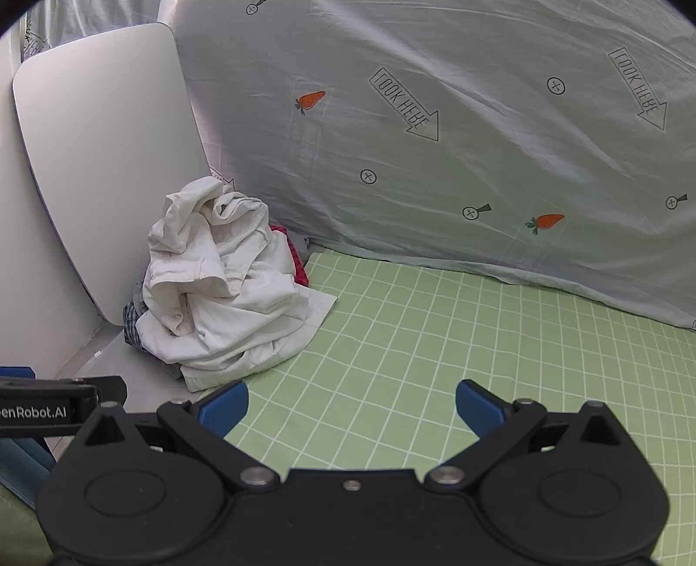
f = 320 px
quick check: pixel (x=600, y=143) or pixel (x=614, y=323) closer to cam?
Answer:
pixel (x=600, y=143)
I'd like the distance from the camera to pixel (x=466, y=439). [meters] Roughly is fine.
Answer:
0.34 m
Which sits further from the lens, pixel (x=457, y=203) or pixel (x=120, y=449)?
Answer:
pixel (x=457, y=203)
